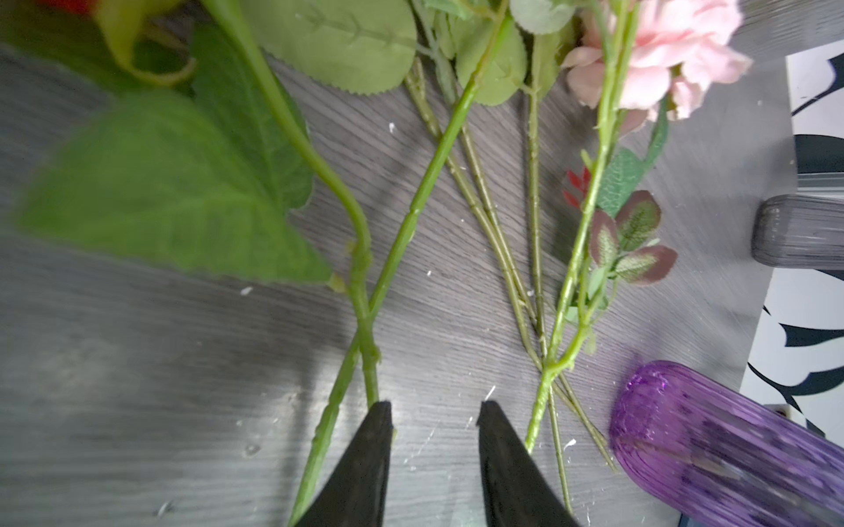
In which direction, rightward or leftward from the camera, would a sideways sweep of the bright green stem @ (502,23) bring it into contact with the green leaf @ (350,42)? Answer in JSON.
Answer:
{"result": "leftward"}
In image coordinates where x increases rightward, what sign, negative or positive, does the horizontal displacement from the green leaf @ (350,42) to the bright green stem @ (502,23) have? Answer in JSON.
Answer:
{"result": "positive"}
